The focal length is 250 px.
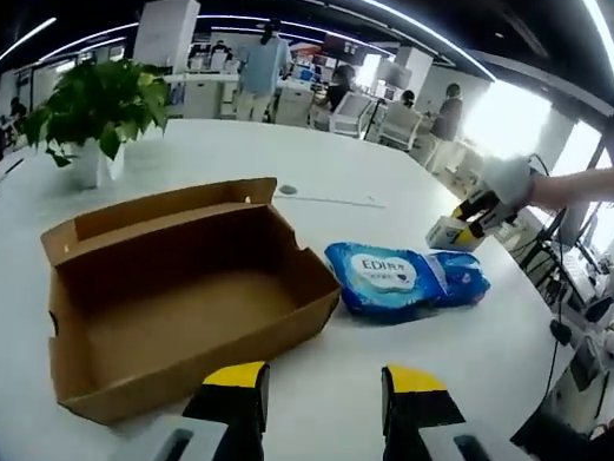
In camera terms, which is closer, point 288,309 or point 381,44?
point 288,309

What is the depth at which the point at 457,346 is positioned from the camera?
1.001 feet

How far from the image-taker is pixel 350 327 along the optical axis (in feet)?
1.001

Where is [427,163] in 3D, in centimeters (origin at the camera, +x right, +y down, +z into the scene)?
(170.5, -100.3, 320.0)

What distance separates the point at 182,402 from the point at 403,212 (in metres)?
0.602

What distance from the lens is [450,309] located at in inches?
14.38

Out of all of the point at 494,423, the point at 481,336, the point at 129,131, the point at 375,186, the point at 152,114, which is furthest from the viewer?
the point at 375,186

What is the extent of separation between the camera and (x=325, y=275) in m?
0.255

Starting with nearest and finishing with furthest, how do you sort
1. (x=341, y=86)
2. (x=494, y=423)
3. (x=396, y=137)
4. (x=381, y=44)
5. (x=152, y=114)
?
(x=494, y=423) → (x=152, y=114) → (x=341, y=86) → (x=396, y=137) → (x=381, y=44)

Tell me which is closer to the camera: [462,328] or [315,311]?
[315,311]

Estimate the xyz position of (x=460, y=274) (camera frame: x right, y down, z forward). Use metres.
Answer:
(0.259, 0.070, 0.360)

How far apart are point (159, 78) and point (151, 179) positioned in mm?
244

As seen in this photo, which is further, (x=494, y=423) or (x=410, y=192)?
(x=410, y=192)

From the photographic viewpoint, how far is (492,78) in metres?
3.244

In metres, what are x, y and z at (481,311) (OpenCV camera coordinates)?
(0.336, 0.152, 0.376)

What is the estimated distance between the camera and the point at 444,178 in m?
3.795

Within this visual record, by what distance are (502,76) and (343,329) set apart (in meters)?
5.510

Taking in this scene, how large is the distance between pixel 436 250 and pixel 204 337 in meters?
0.481

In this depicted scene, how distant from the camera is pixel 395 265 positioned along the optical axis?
365mm

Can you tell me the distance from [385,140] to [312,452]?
10.982 ft

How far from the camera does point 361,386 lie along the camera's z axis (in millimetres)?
240

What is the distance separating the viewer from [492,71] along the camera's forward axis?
309.1 centimetres

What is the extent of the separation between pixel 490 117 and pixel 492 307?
16.437 ft
